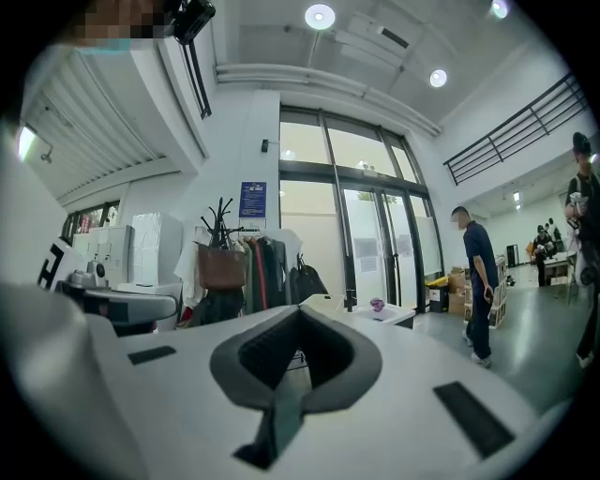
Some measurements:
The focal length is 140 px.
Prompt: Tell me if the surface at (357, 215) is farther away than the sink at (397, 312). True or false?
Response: True

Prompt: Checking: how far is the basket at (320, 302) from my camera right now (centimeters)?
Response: The basket at (320, 302) sits about 105.5 centimeters away.

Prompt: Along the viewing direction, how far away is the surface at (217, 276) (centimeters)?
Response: Its depth is about 80.1 centimeters.

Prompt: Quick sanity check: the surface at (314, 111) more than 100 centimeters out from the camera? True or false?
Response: True

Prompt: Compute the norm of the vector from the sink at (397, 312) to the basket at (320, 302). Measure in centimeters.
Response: ~59.0 centimeters

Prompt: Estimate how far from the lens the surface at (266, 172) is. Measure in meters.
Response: Looks like 1.643 meters.

